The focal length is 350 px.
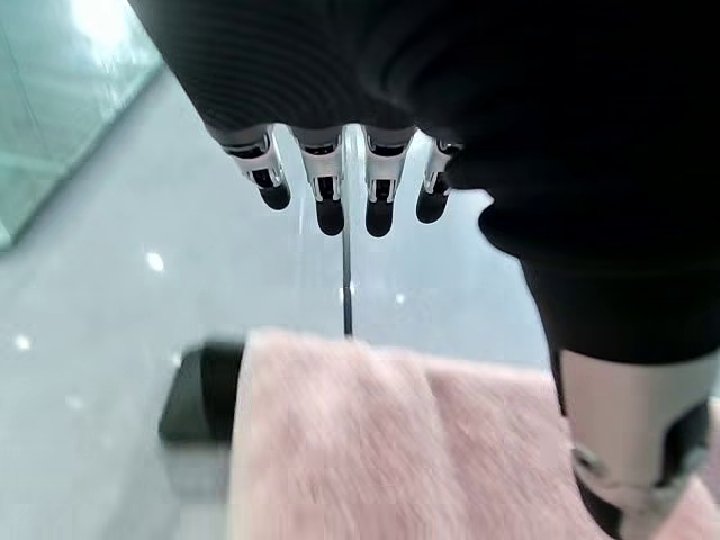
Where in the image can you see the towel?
(428,451)

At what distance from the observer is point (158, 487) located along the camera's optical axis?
0.596ft

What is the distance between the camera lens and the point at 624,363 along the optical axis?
0.198 ft

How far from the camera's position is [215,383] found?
0.625 feet

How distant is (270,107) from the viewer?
0.284 ft

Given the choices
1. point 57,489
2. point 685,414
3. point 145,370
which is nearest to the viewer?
point 685,414

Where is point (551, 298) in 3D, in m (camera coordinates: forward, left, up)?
(0.063, -0.033, -0.002)

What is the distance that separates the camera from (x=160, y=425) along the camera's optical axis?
0.654ft

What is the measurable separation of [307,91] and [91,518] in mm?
211

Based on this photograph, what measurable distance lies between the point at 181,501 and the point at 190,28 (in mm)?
204

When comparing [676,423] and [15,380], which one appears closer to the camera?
[676,423]

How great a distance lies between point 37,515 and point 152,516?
4.9cm

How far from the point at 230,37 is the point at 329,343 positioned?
0.153 metres

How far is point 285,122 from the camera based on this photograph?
0.300 ft

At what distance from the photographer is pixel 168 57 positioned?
0.254ft

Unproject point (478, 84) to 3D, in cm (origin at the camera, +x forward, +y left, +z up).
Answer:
(5.0, -1.6, 2.9)

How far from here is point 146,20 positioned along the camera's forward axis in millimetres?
70
